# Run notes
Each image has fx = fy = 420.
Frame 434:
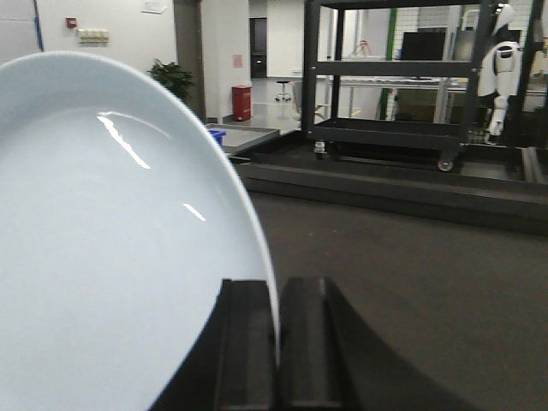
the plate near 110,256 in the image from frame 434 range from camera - 15.8 centimetres
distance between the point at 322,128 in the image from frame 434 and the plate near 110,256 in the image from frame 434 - 163.4 centimetres
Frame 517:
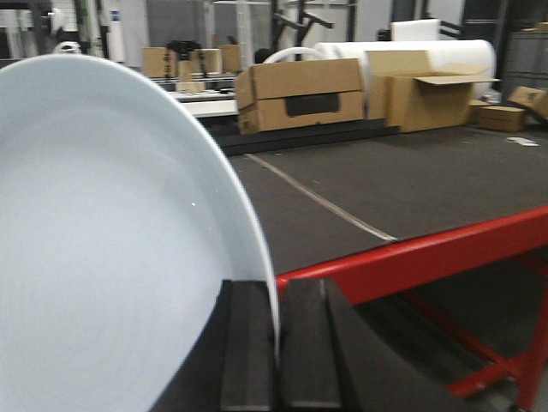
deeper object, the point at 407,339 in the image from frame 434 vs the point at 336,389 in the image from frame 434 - the point at 407,339 in the image from frame 434
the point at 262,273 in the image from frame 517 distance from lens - 11.6 centimetres
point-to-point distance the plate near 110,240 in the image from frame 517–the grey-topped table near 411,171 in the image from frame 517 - 117.2 centimetres
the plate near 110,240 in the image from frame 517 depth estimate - 15.3 centimetres
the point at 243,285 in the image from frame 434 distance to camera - 10.8 centimetres
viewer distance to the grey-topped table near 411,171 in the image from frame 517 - 123.0 centimetres
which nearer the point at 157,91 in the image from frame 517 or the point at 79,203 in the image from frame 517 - the point at 157,91 in the image from frame 517
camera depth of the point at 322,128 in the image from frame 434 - 174.6 centimetres
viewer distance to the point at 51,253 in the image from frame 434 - 16.5 centimetres
